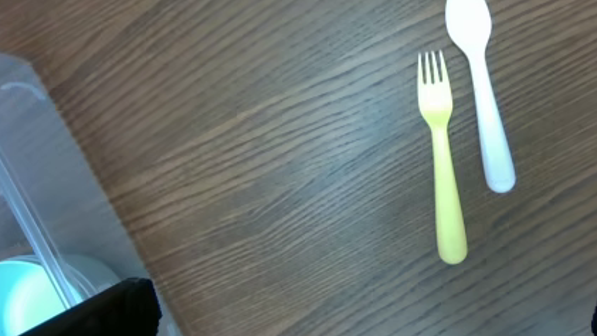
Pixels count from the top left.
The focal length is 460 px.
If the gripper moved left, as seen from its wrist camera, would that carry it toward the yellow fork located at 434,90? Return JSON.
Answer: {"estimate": "no"}
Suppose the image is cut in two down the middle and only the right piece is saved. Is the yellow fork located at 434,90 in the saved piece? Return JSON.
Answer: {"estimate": "yes"}
